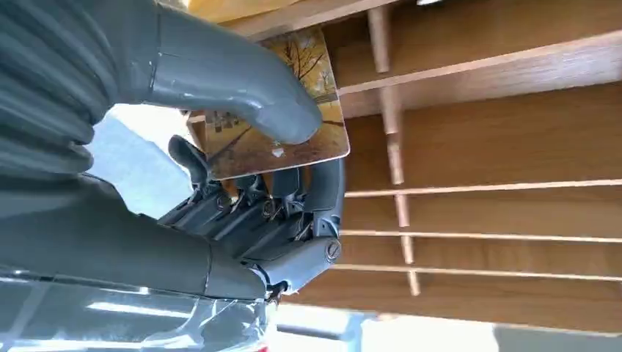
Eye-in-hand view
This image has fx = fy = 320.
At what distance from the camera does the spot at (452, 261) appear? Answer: Approximately 18.2 cm.
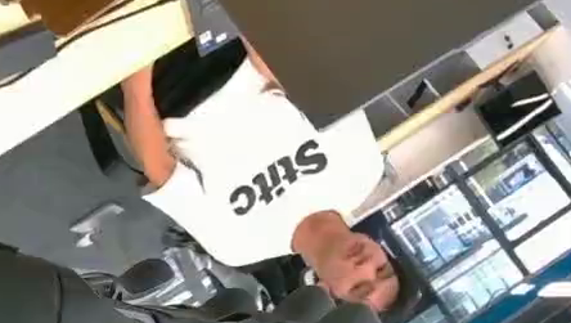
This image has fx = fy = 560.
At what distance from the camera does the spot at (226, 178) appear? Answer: Approximately 105.6 cm.
